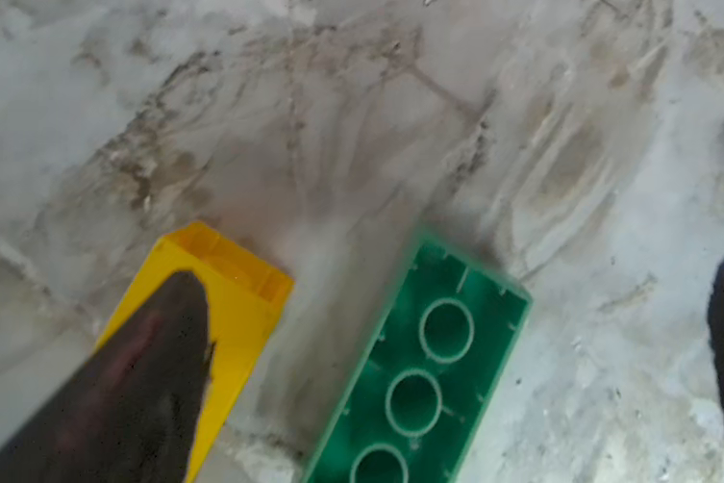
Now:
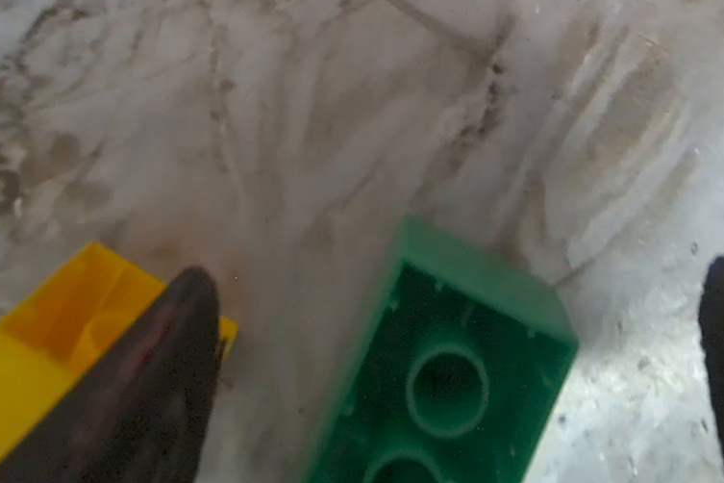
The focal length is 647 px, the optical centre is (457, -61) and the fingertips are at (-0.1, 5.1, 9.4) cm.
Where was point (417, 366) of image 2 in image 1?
[427, 312]
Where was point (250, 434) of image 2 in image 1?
[296, 383]
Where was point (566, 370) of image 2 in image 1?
[523, 323]
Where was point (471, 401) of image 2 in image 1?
[461, 339]
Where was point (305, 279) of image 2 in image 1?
[343, 267]
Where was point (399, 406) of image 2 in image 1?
[412, 340]
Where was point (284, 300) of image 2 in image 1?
[328, 281]
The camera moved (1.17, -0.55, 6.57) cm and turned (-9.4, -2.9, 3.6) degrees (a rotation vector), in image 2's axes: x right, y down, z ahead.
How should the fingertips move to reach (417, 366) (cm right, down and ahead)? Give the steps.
Same point in image 1: (427, 312)
Lens distortion: small
Corrected for the turn = (427, 312) rotated by (9.4, 2.9, -3.6) degrees = (479, 182)
Shift in y = 182 - 366 = -184 px
Pixels from centre = 182 - (-61) = 243 px
Depth = (focal length * move down - pixels from centre * move ahead) / shift = (647 * (-0.55) - 243 * 6.57) / (-184) = (-355.85 - 1596.51) / (-184) = -1952.36 / (-184) = 10.6 cm
Right of the camera ≈ -0.7 cm
Down from the camera ≈ 6.5 cm
Offset = (right, down, depth) - fingertips = (-0.7, 6.5, 10.6) - (-0.1, 5.1, 9.4) = (-0.6, 1.4, 1.2) cm
Between the fingers? no
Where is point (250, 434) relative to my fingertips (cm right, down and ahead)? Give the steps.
Same point in image 1: (296, 383)
Lens distortion: small
Corrected for the turn = (296, 383) rotated by (9.4, 2.9, -3.6) degrees = (365, 245)
Shift in y = 245 - 434 = -189 px
Pixels from centre = 245 - (-61) = 306 px
Depth = (focal length * move down - pixels from centre * move ahead) / shift = (647 * (-0.55) - 306 * 6.57) / (-189) = (-355.85 - 2010.42) / (-189) = -2366.27 / (-189) = 12.5 cm
Right of the camera ≈ -4.0 cm
Down from the camera ≈ 8.9 cm
Offset = (right, down, depth) - fingertips = (-4.0, 8.9, 12.5) - (-0.1, 5.1, 9.4) = (-3.9, 3.8, 3.1) cm
Between the fingers? no
